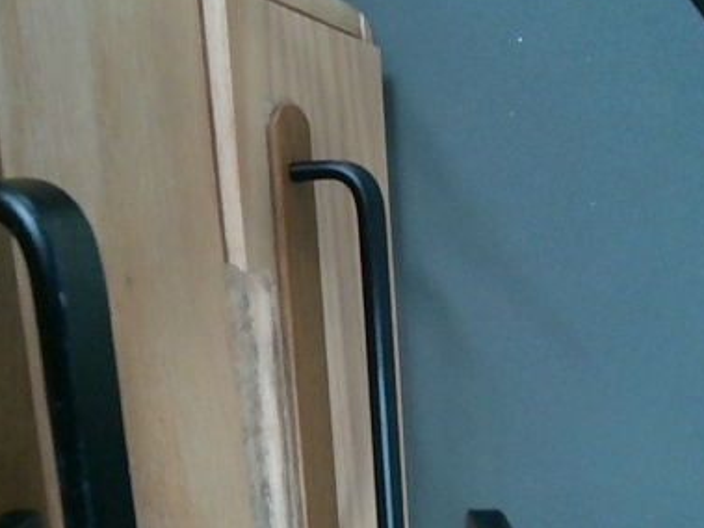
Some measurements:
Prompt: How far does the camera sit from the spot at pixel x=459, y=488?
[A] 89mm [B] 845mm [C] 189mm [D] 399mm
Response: D

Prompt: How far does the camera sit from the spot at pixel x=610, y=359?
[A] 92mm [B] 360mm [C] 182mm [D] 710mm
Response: B

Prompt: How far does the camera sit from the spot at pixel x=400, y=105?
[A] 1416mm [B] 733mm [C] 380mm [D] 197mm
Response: C

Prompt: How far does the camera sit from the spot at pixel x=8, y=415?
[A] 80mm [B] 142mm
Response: B

